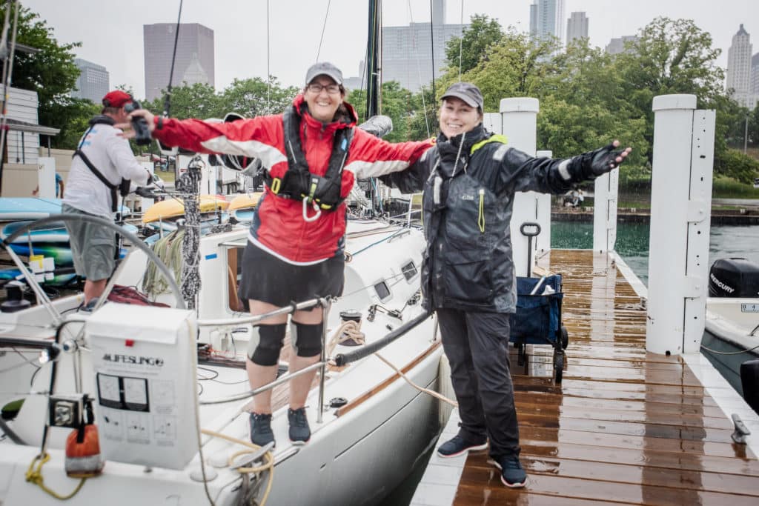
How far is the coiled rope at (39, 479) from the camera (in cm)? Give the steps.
Endpoints: (30, 463), (78, 493)
Real size ≈ 21.8 cm
Apparent size = sqrt((78 - 30)^2 + (493 - 463)^2) = 57 px
Focal length ≈ 610 px
Distance = focal length * real size / apparent size = 610 * 21.8 / 57 = 233.3 cm
